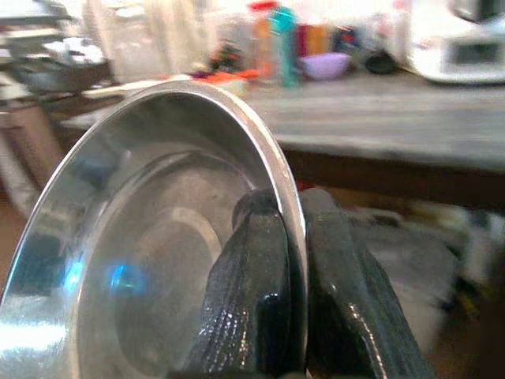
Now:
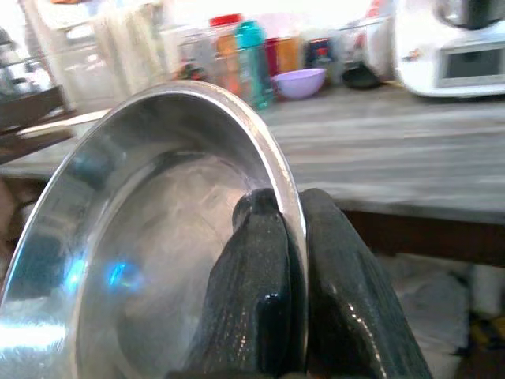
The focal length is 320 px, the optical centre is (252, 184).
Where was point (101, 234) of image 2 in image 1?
moved
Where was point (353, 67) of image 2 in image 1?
[375, 54]
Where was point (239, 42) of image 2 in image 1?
[273, 27]
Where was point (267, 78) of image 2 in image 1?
[296, 60]
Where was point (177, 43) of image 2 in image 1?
[218, 25]
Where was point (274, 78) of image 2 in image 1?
[303, 60]
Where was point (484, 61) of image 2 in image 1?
[485, 52]
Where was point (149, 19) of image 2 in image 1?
[193, 2]
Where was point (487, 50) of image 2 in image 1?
[489, 43]
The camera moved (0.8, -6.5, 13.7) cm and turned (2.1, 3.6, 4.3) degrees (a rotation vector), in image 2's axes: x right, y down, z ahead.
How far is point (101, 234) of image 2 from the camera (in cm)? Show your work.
In image 1: it moved, so can't triangulate
Depth ≈ 17.7 cm
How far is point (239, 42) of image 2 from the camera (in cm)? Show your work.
In image 1: (273, 27)
Lens distortion: small
Without the rotation = (273, 27) rotated by (-2.1, -3.6, -4.3) degrees = (242, 41)
Shift in x = 242 - 239 = 3 px, too small to triangulate
Depth ≈ 77.7 cm
